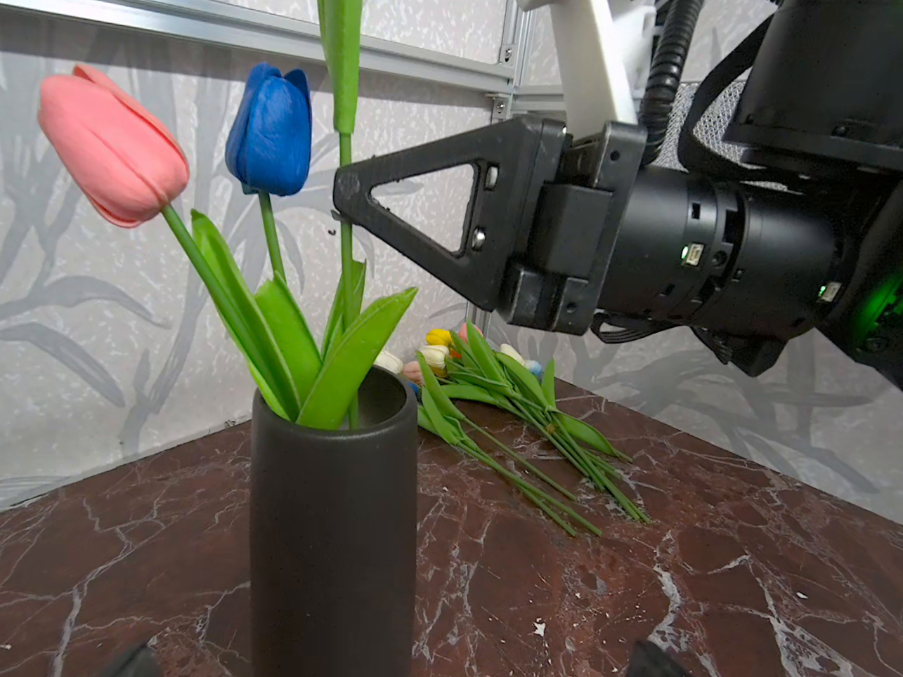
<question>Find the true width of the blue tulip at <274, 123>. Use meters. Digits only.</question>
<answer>0.029</answer>
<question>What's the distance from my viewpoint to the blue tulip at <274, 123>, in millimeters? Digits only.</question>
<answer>177</answer>
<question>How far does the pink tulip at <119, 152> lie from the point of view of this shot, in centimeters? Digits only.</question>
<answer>15.2</answer>
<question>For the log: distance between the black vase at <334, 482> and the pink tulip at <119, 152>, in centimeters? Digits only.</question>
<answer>12.9</answer>
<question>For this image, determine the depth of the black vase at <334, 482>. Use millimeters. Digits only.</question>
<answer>189</answer>
